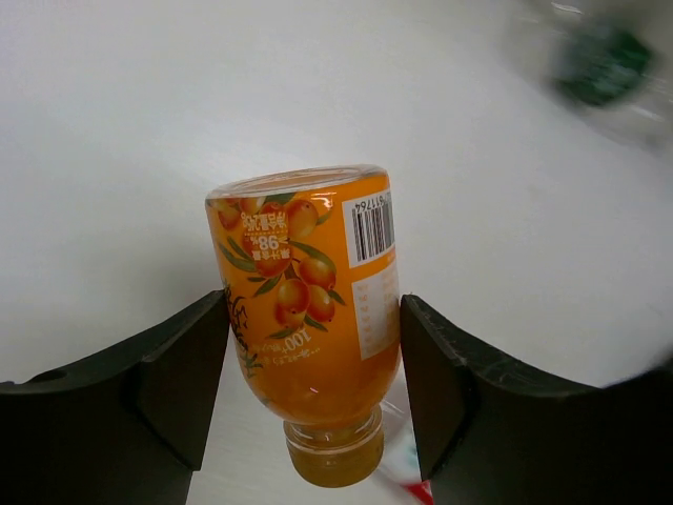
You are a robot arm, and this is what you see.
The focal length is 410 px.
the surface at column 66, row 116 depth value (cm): 28.0
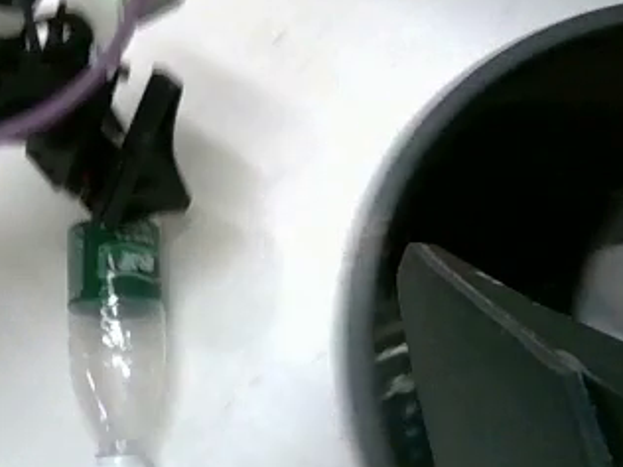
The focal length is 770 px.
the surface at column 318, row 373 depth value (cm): 52.5
